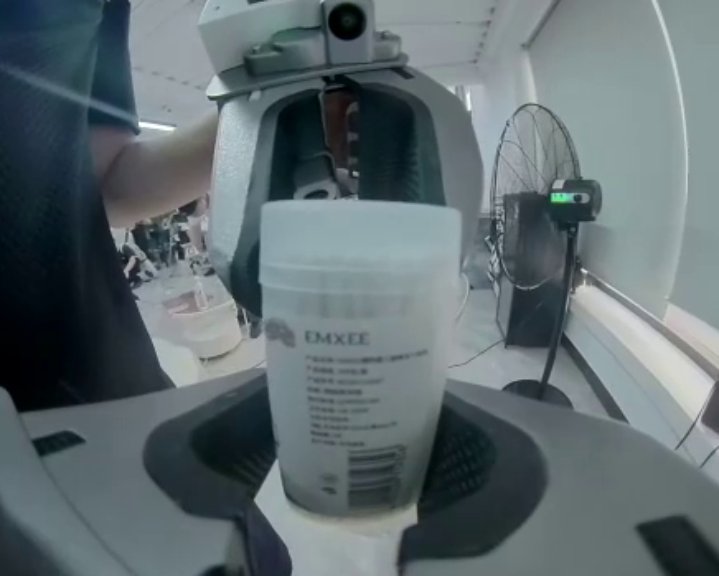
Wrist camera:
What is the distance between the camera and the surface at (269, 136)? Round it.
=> About 8 cm.
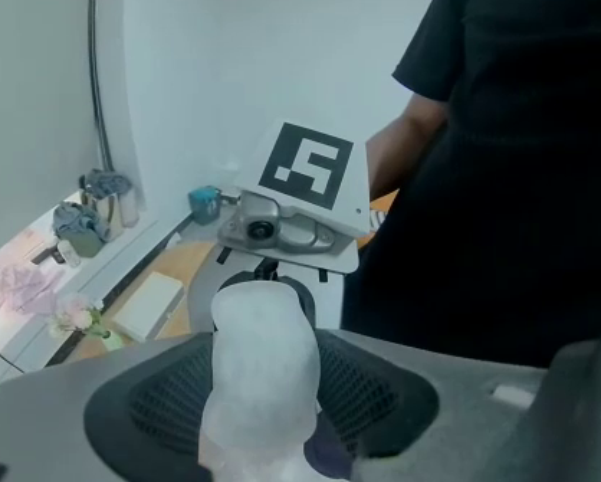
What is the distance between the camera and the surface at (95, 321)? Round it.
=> About 40 cm.
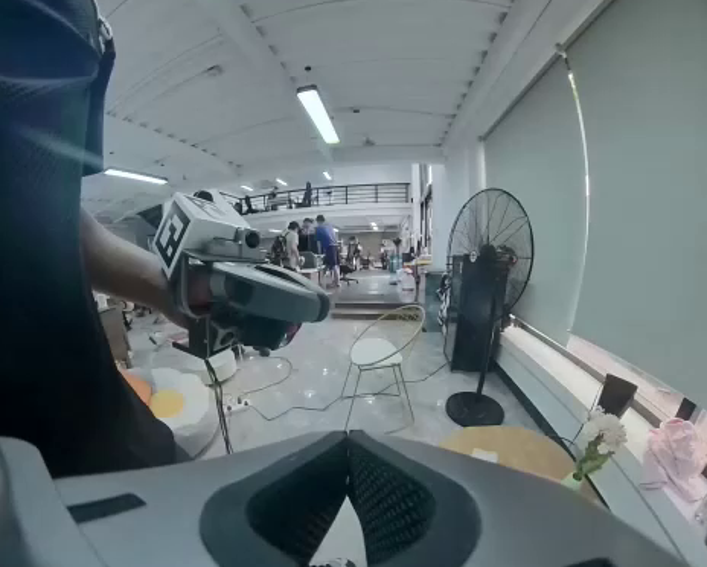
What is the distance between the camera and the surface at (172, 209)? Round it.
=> About 19 cm.
